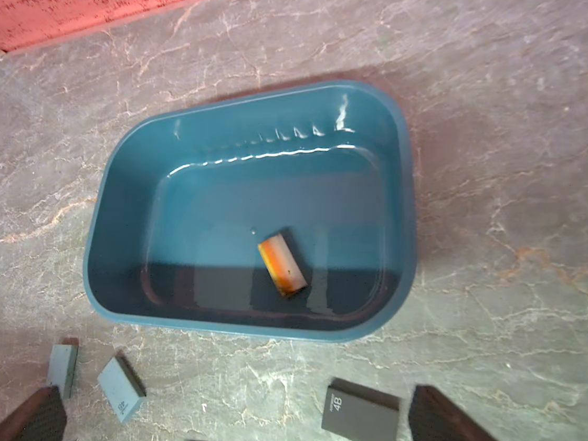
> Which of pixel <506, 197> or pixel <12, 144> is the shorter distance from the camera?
pixel <506, 197>
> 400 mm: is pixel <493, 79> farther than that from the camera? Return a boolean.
False
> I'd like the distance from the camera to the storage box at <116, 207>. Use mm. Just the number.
294
